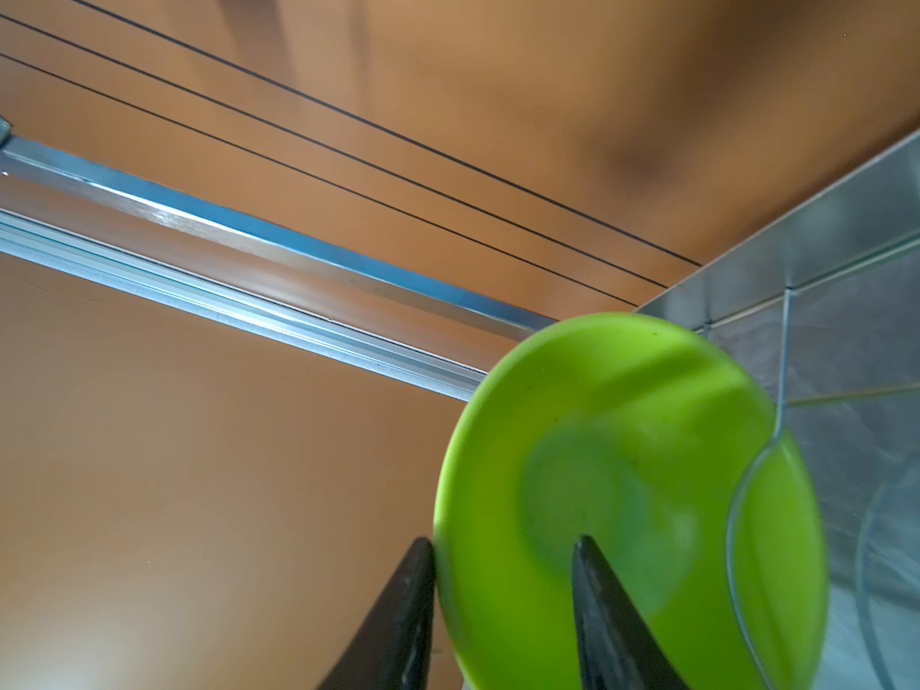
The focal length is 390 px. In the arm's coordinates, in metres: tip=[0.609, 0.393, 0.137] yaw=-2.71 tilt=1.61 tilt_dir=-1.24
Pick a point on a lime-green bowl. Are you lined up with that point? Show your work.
Lime-green bowl: pixel (613, 429)
Spot straight below the gripper: (799, 650)
Gap right in the image ≈ 0.017 m (as if seen from straight overhead; perspective puts the point's pixel left of the landing spot)
Gap up in the image ≈ 0.048 m
Image right, in the arm's axes = (cos(yaw), sin(yaw)) = (cos(-2.71), sin(-2.71)) = (-0.908, -0.418)
Image up, in the arm's axes = (-sin(yaw), cos(yaw)) = (0.418, -0.908)
Move = gap right × image right + gap up × image up = 0.017 × (-0.908, -0.418) + 0.048 × (0.418, -0.908) = (0.005, -0.051) m
Goal = tip + move = (0.609, 0.393) + (0.005, -0.051) = (0.614, 0.342) m
Distance to move = √(0.005² + (-0.051)²) = 0.051 m
Lined up (within 0.02 m)? 0.051 ≥ 0.02, so no
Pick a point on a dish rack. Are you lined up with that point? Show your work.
Dish rack: pixel (889, 305)
Spot straight below the gripper: (799, 650)
Gap right in the image ≈ 0.089 m
Gap up in the image ≈ 0.066 m
Image right, in the arm's axes = (cos(yaw), sin(yaw)) = (cos(-2.71), sin(-2.71)) = (-0.908, -0.418)
Image up, in the arm's axes = (-sin(yaw), cos(yaw)) = (0.418, -0.908)
Move = gap right × image right + gap up × image up = 0.089 × (-0.908, -0.418) + 0.066 × (0.418, -0.908) = (-0.053, -0.097) m
Goal = tip + move = (0.609, 0.393) + (-0.053, -0.097) = (0.556, 0.296) m
Distance to move = √((-0.053)² + (-0.097)²) = 0.111 m
Lined up (within 0.02 m)? 0.111 ≥ 0.02, so no
